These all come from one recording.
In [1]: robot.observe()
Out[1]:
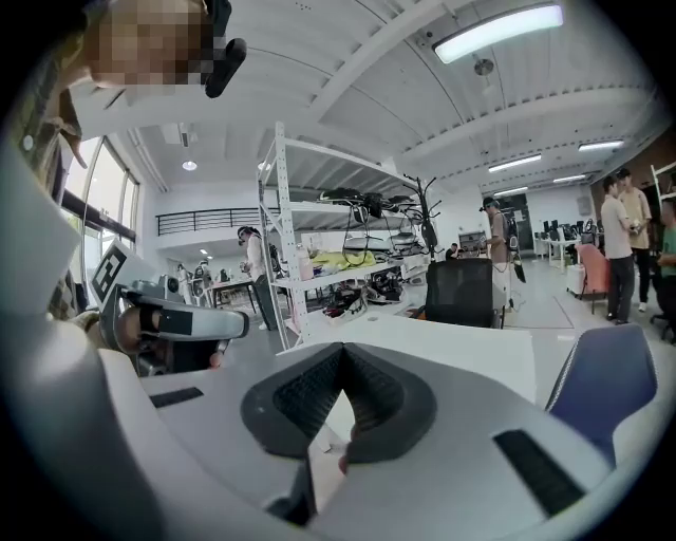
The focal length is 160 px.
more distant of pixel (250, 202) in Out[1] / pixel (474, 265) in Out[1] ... Pixel (250, 202) in Out[1]
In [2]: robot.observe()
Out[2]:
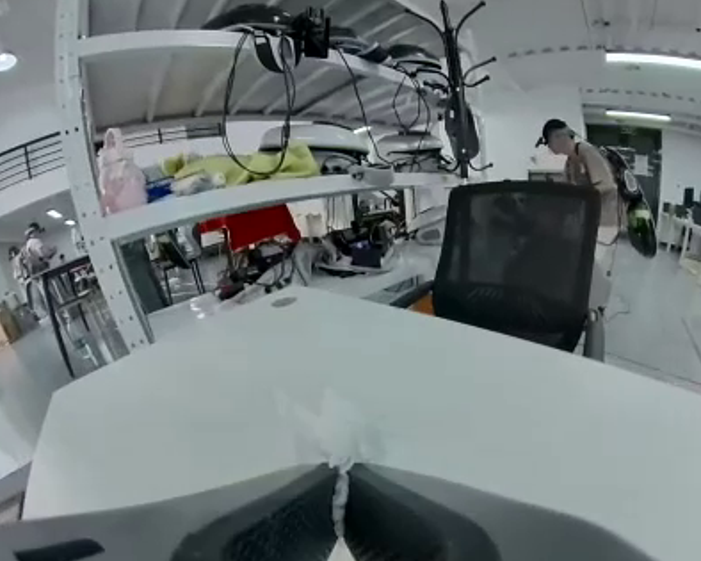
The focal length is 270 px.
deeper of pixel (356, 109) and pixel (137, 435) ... Pixel (356, 109)
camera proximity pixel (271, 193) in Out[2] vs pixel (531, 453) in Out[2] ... Pixel (531, 453) in Out[2]
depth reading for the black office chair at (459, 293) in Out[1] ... 0.97 metres
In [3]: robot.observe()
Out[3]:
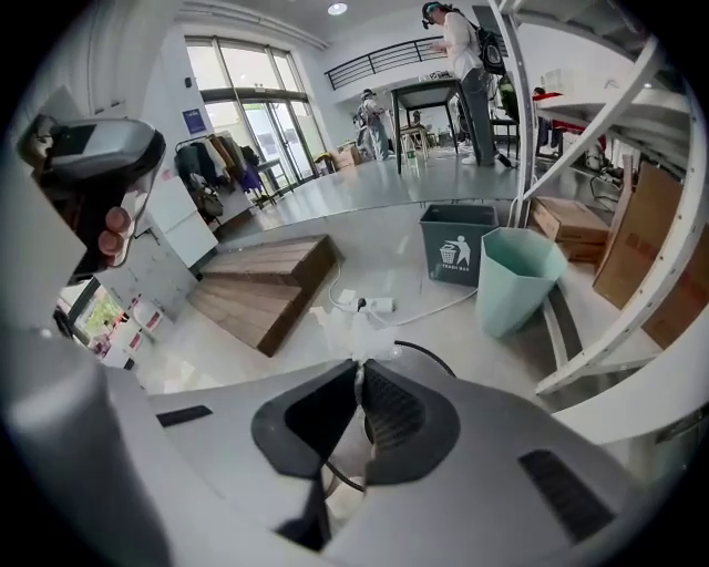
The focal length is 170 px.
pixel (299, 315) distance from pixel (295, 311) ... 0.03 metres
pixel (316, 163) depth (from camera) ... 4.33 metres
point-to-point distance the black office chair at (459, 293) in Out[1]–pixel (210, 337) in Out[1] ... 1.29 metres
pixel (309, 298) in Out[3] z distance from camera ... 0.86 metres
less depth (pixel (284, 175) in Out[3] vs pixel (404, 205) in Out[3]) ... Pixel (404, 205) in Out[3]
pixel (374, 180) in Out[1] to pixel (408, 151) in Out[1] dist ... 1.82 metres
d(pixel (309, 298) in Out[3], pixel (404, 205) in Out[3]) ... 0.65 metres
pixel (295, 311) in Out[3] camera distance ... 0.77 metres
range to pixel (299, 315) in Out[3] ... 0.79 metres
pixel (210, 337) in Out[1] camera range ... 0.11 metres
